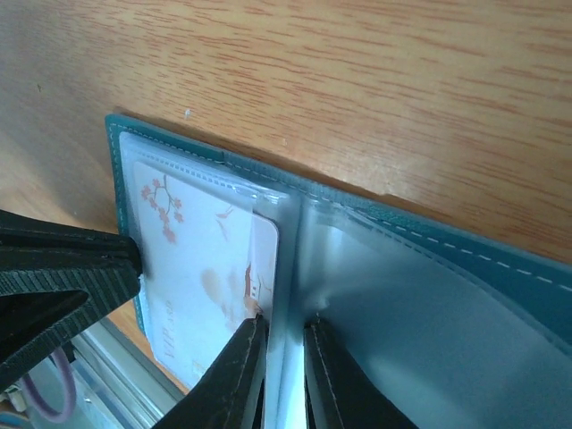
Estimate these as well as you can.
With respect to the fingers, the card holder at pixel [453, 317] is located on the right.
In the wrist camera frame, the gripper points at the card holder at pixel [453, 317] by going up.
